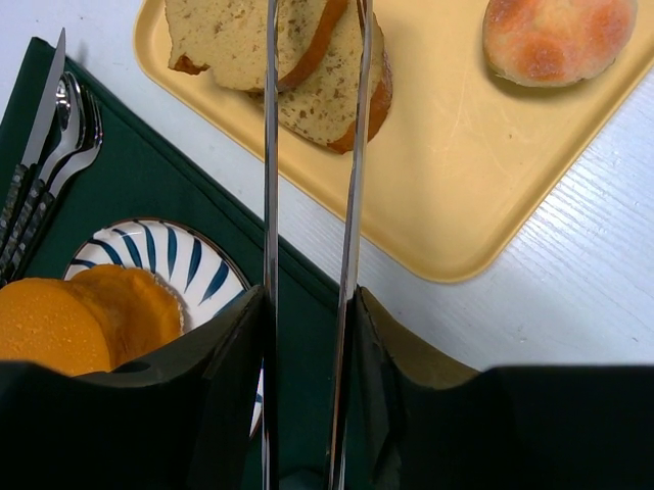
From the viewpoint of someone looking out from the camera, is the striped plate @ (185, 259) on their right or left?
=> left
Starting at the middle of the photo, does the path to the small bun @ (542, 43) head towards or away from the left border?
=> away from
